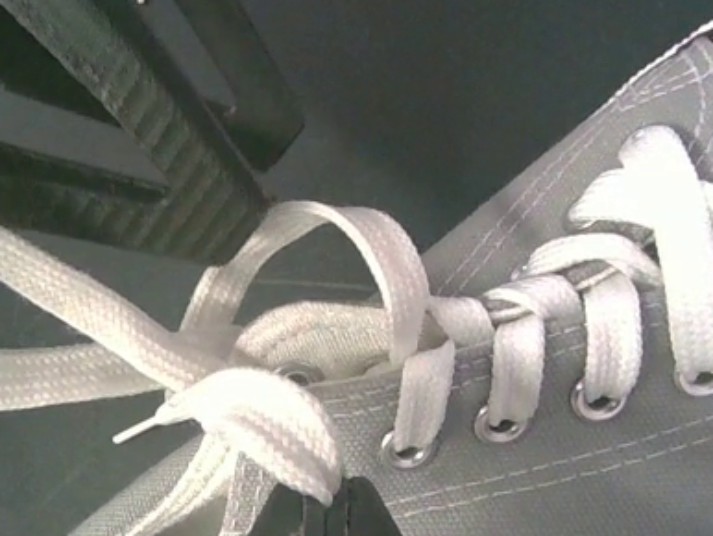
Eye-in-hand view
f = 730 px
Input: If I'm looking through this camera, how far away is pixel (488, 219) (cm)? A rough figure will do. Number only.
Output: 15
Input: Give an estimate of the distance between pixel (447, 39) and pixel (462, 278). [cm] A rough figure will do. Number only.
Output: 10
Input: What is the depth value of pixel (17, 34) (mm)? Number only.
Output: 146
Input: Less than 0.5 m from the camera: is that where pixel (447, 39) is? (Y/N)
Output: Y
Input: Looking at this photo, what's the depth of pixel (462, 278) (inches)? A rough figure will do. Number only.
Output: 6
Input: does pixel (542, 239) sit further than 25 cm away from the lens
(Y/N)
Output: N
